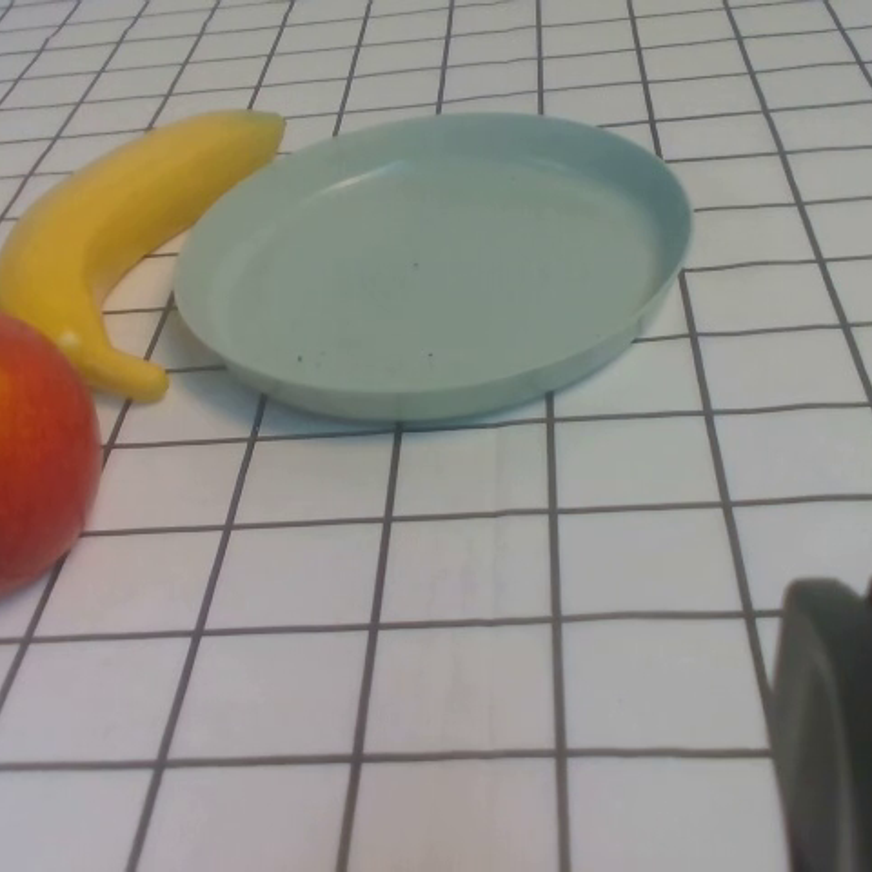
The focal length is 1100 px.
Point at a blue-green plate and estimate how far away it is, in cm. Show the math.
Location: (451, 264)
Endpoints: (176, 300), (690, 236)
Size in the image = sqrt((690 - 176)^2 + (300 - 236)^2) = 518 px
Actual size: about 18.1 cm
Distance = focal length * actual size / size in the image = 1100 * 18.1 / 518 = 38.4 cm
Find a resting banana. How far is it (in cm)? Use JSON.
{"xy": [135, 198], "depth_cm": 42.7}
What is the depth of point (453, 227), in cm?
42.8
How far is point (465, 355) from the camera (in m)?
0.367
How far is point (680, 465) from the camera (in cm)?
32.0
